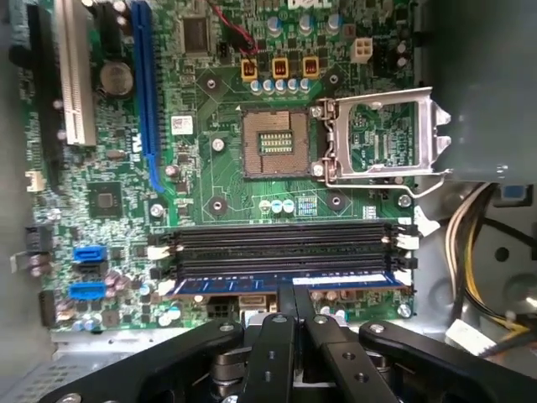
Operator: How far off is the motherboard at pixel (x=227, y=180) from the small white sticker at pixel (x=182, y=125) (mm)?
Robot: 44 millimetres
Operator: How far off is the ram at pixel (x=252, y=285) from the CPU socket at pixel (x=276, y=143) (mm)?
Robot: 87 millimetres
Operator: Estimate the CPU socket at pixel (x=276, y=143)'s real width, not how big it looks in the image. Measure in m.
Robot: 0.040 metres
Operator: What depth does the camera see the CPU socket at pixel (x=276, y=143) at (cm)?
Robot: 20.6 centimetres
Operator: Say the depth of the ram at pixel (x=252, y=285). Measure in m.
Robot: 0.197 metres
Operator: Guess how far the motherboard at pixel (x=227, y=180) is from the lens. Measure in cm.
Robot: 20.9 centimetres
